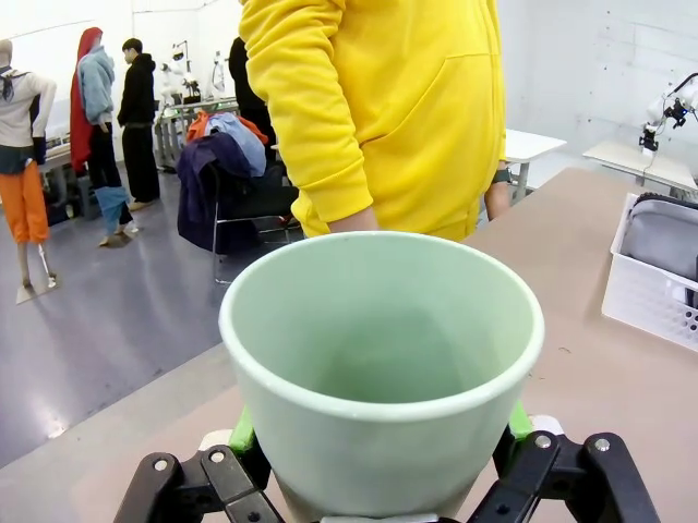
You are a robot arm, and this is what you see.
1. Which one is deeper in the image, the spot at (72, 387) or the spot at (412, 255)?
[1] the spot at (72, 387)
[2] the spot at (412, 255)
1
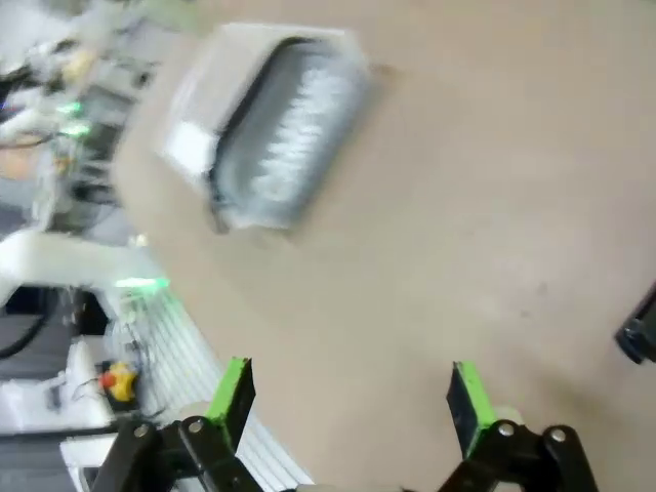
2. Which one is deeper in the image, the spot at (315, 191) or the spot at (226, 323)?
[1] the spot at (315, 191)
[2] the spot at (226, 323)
2
